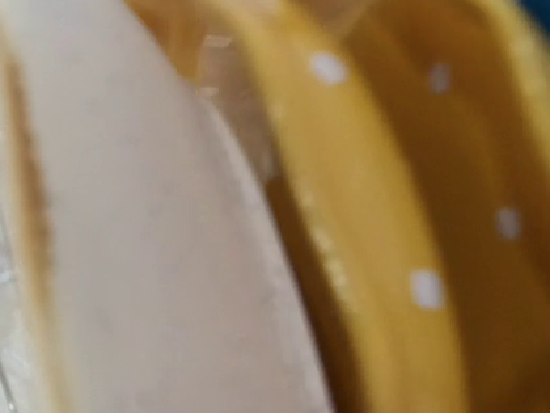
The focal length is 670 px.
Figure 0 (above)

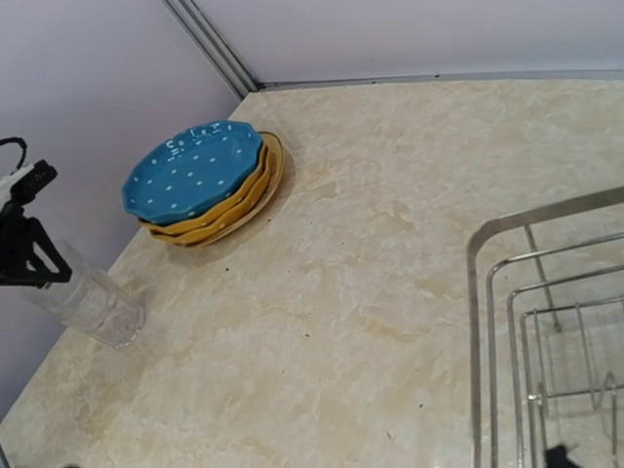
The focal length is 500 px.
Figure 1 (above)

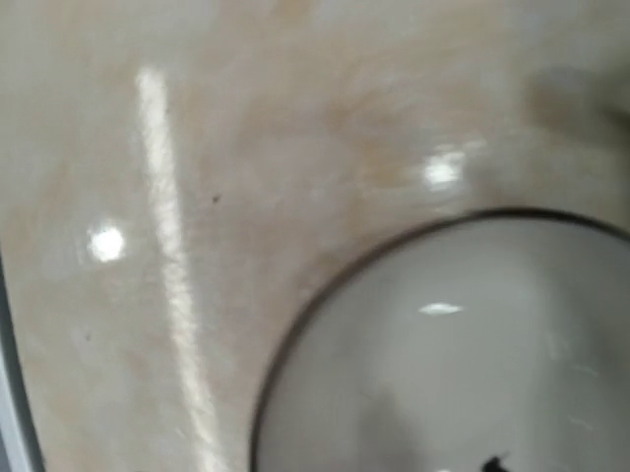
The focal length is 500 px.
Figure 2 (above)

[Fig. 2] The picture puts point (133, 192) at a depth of 6.2 inches.
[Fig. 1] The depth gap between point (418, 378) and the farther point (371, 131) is 9.2 inches.
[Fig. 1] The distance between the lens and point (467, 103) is 21.4 inches.
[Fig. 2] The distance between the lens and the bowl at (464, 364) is 5.9 inches.
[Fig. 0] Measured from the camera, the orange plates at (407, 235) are 4.0 inches away.
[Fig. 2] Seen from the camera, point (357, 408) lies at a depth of 5.9 inches.
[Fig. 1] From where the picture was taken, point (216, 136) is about 26.9 inches away.
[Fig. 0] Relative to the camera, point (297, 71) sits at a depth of 4.0 inches.
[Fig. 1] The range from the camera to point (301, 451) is 15.2 inches.
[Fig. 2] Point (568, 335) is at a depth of 5.8 inches.
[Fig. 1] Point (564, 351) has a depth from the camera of 12.7 inches.
